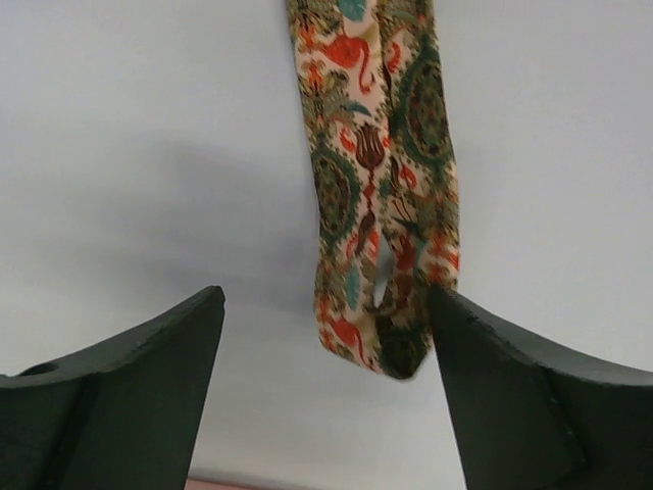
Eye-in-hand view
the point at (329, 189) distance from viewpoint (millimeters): 161
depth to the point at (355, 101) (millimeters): 148
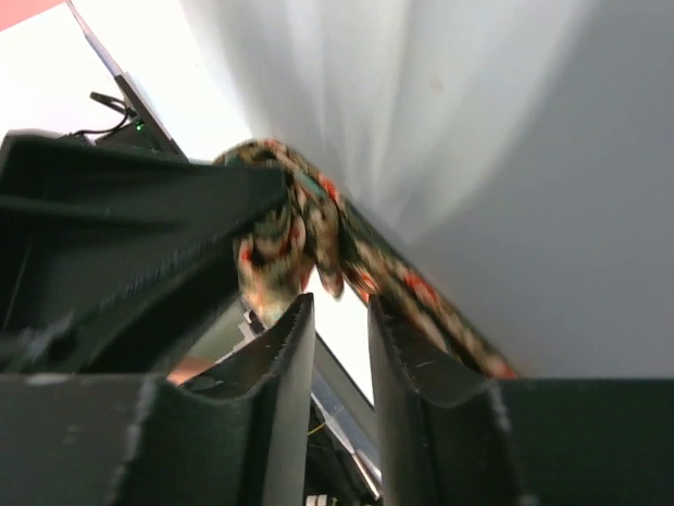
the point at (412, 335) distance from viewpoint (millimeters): 102
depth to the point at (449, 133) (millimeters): 80
